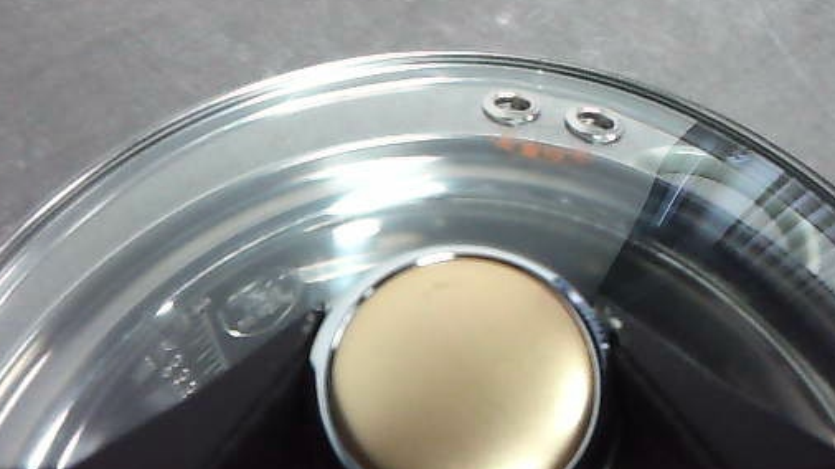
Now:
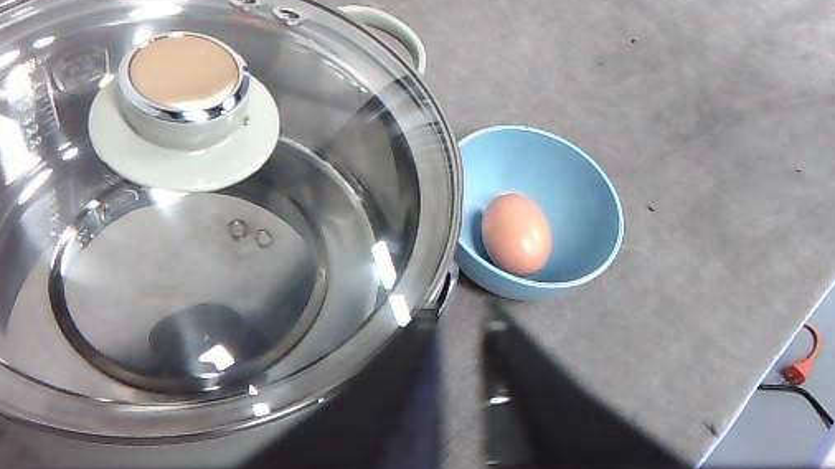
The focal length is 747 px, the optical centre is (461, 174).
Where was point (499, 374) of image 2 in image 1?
on the gripper
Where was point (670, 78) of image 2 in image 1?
out of view
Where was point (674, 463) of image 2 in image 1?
on the gripper
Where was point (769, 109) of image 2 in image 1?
out of view
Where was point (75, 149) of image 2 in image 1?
hidden
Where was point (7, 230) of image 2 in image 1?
out of view
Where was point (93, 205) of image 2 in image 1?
out of view
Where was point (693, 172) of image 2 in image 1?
out of view
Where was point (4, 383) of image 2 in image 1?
out of view
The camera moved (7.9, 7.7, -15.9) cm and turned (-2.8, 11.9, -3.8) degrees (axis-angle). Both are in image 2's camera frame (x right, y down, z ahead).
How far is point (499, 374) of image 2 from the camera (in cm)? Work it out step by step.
In image 1: it moves with the camera, so can't triangulate
Depth by eye ~ 10.5 cm
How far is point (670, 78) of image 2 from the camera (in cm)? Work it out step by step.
In image 1: out of view, so can't triangulate
Depth by eye ~ 64.5 cm
